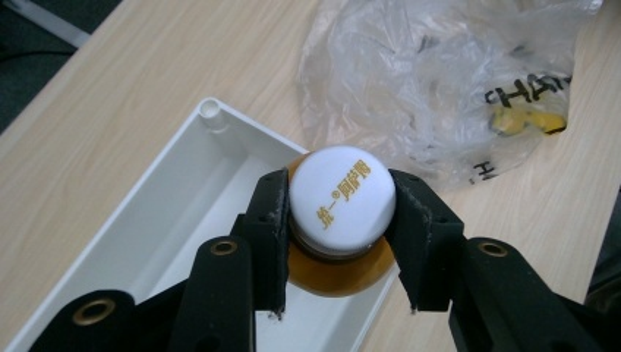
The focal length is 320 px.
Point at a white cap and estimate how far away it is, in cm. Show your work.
Pixel: (341, 187)
Endpoints: (342, 145), (342, 255)
Apparent span = 255 - 145 = 110 px
True span ≈ 3.2 cm
Depth = focal length * true span / apparent span = 320 * 3.2 / 110 = 9.3 cm
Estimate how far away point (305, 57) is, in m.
0.37
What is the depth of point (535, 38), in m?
0.33
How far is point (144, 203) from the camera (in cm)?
26.2
